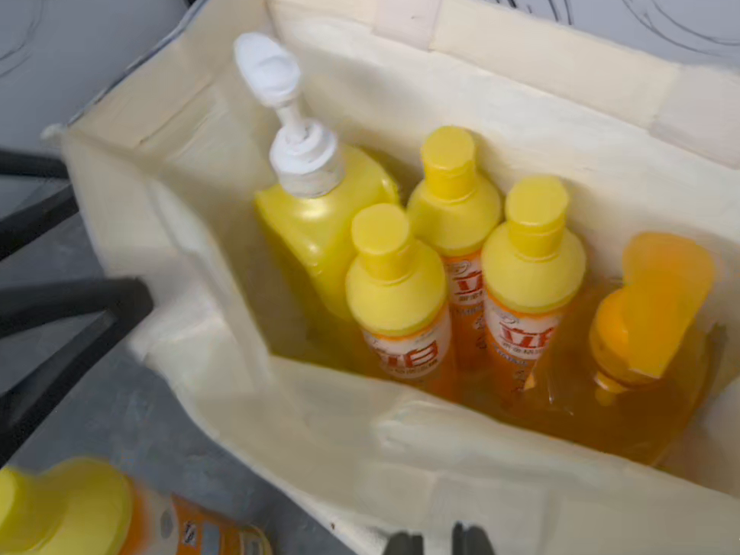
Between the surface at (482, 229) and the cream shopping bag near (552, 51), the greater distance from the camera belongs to the surface at (482, 229).
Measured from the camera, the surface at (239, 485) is 442mm away.
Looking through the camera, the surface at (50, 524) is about 227mm away.
